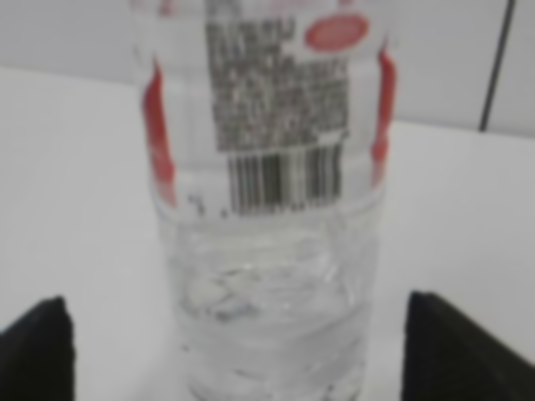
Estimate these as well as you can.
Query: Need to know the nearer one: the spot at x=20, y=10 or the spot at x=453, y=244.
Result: the spot at x=453, y=244
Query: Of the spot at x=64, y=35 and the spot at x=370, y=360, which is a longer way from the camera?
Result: the spot at x=64, y=35
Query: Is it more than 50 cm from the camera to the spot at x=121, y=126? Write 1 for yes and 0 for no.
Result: 0
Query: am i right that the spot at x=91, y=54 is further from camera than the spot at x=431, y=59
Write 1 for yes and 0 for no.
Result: 1
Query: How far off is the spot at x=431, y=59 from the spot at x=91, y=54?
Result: 25 cm
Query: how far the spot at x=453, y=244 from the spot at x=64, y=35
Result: 33 cm
